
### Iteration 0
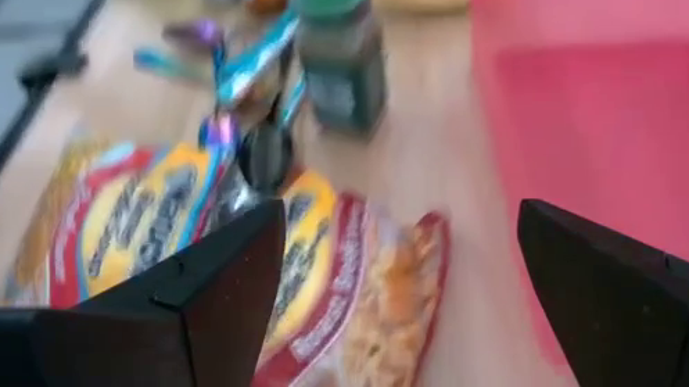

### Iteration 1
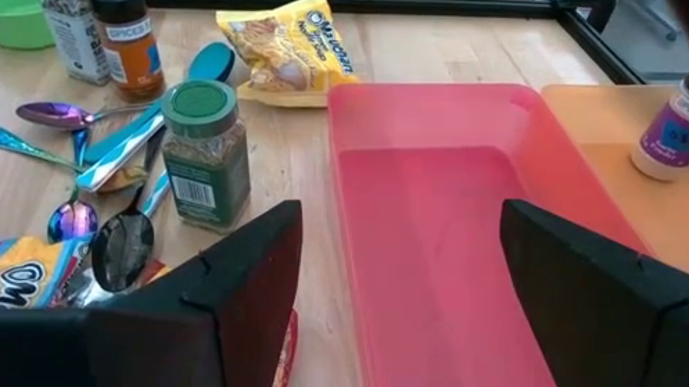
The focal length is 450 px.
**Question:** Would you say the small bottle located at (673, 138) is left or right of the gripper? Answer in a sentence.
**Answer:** To center on the small bottle located at (673, 138), the arm must translate right.

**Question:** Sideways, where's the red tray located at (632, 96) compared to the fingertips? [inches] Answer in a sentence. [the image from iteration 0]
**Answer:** For the fingers to line up with the red tray located at (632, 96), the hand should shift 7.1 in right.

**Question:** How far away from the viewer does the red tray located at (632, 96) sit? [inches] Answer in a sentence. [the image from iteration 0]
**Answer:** The red tray located at (632, 96) has a depth from the camera of 12.2 in.

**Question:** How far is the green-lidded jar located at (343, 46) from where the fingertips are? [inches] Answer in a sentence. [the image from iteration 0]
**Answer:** From the end effector fingertips to the green-lidded jar located at (343, 46) it is 6.3 in.

